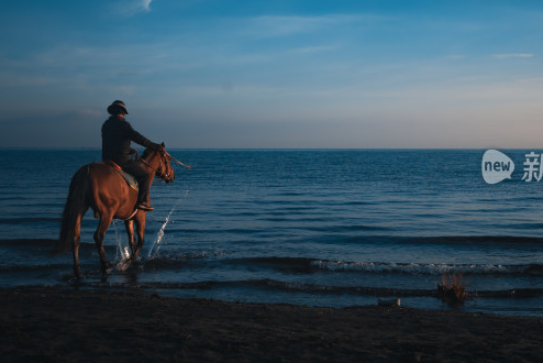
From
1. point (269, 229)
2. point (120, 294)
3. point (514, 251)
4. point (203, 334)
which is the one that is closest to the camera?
point (203, 334)

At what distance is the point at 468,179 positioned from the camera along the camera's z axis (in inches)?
2039

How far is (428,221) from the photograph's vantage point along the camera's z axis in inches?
881

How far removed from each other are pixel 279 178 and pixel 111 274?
39.7m

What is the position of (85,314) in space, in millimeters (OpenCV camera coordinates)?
(-2936, 2090, 8055)

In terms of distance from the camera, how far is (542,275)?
12.9 m

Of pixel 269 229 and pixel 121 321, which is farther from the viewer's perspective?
pixel 269 229

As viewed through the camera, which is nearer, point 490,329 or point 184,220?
point 490,329

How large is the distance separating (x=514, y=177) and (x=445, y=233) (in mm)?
43313

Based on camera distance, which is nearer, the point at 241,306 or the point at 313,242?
the point at 241,306

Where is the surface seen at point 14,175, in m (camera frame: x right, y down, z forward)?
(-27.88, -0.67, 55.25)

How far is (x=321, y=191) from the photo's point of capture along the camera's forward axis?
37.0 metres

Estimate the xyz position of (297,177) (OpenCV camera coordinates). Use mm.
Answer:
(2824, -412, 54016)

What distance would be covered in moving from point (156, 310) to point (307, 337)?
284 centimetres

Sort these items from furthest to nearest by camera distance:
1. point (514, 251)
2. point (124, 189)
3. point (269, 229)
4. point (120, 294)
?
point (269, 229) > point (514, 251) > point (124, 189) > point (120, 294)

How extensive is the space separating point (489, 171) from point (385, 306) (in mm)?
70778

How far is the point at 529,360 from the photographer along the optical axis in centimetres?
580

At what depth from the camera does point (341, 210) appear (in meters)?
26.1

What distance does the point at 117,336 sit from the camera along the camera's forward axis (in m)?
6.73

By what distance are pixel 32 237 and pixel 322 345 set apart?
15.3m

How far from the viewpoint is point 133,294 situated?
10206 millimetres

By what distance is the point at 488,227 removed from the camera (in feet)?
68.2

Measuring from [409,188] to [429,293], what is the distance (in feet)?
99.2
